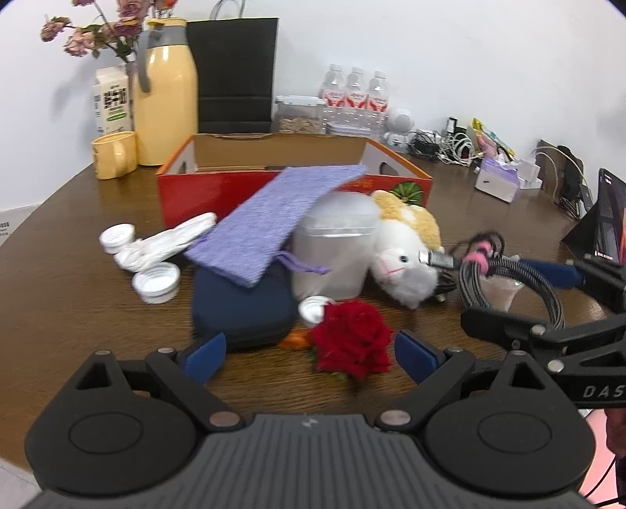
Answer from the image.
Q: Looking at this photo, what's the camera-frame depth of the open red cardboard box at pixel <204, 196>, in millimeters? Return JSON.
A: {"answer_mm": 289}
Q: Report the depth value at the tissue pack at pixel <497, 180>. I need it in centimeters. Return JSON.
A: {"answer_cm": 53.9}
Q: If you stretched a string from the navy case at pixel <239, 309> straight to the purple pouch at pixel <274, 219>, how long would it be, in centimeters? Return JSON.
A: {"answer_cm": 6.5}
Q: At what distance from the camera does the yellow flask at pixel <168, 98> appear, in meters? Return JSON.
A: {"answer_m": 0.442}
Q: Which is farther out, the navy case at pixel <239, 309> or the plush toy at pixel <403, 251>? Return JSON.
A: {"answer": "plush toy"}
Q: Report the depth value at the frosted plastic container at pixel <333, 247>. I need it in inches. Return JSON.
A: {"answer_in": 8.2}
